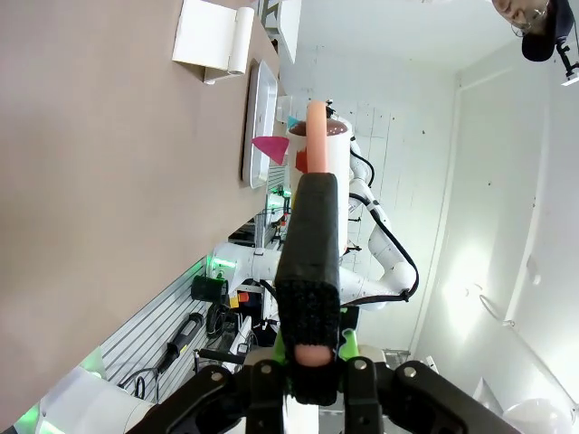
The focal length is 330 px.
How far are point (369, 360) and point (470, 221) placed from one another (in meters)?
3.600

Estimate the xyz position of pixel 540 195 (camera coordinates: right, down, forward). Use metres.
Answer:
(1.872, -0.195, 1.943)

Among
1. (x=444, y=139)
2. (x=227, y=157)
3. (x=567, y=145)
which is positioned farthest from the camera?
(x=444, y=139)

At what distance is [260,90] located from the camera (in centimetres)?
92.1

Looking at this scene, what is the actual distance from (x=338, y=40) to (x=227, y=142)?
3.561m

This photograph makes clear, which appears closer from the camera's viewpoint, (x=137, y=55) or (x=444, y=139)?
(x=137, y=55)

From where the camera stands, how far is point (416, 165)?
3918 millimetres

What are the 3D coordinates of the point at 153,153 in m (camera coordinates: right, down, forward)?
(-0.176, -0.089, 0.395)

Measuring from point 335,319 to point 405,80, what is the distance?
435.2 cm

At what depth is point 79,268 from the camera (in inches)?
10.69

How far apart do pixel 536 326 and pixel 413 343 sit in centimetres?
262.8

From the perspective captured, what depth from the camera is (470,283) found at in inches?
115.56

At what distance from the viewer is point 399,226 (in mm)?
4048

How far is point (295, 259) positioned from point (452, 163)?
170.55 inches

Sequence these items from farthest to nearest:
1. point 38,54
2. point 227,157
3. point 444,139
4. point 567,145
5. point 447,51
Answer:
point 444,139, point 447,51, point 567,145, point 227,157, point 38,54

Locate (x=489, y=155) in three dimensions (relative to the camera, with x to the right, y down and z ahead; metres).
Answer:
(2.011, -0.661, 2.832)

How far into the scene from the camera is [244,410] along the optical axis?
9.7 cm

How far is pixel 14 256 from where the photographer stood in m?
0.186

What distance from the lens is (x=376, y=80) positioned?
12.498 feet

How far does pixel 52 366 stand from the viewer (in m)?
0.226

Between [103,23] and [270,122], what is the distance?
0.878m

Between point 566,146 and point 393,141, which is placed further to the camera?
point 393,141
